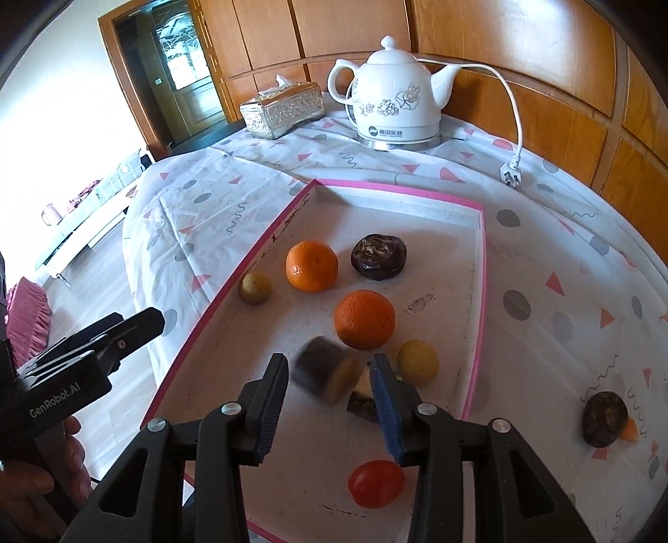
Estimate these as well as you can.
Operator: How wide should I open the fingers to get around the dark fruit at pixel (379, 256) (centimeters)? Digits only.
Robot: 4
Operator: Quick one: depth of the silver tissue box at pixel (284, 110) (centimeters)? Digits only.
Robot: 45
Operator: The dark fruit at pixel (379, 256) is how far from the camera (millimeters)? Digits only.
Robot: 192
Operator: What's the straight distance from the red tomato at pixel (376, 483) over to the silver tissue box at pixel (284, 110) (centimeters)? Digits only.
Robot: 61
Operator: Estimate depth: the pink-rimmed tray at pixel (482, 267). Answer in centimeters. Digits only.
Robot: 17
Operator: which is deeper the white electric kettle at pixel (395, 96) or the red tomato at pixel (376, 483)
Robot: white electric kettle
